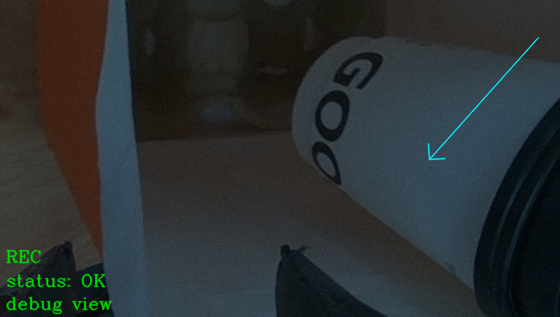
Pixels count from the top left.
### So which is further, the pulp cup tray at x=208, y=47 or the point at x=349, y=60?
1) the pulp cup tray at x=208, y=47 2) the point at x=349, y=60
1

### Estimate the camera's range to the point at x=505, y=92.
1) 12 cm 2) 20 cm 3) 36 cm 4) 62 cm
2

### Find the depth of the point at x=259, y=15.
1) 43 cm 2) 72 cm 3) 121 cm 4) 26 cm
1

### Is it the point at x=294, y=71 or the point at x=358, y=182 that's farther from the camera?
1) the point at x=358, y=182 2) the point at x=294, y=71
2

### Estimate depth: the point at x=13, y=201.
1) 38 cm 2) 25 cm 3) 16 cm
1

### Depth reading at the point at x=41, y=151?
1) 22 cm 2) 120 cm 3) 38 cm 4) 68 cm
3

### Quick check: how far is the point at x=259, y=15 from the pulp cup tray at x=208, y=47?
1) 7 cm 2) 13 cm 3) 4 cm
3

